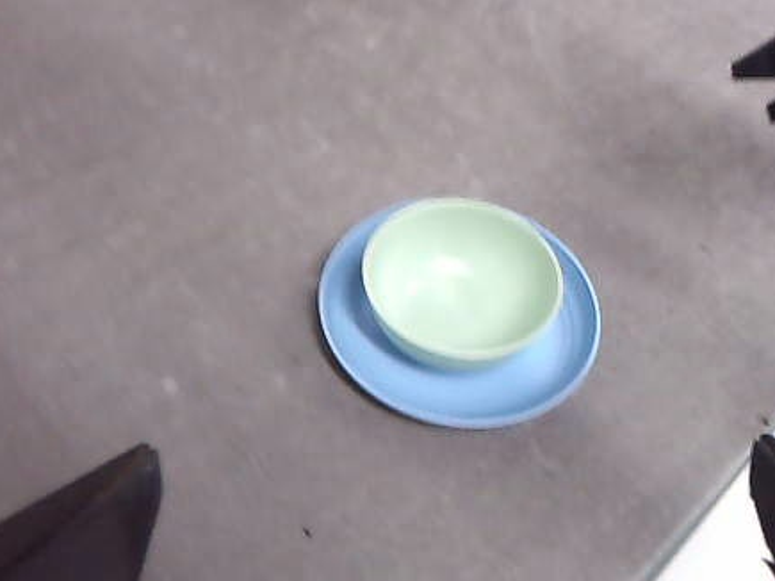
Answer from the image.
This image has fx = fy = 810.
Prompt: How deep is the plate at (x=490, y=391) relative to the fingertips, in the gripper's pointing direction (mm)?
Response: About 371 millimeters.

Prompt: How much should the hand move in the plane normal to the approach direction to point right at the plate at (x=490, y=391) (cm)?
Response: 2.0 centimeters right, 19.4 centimeters down.

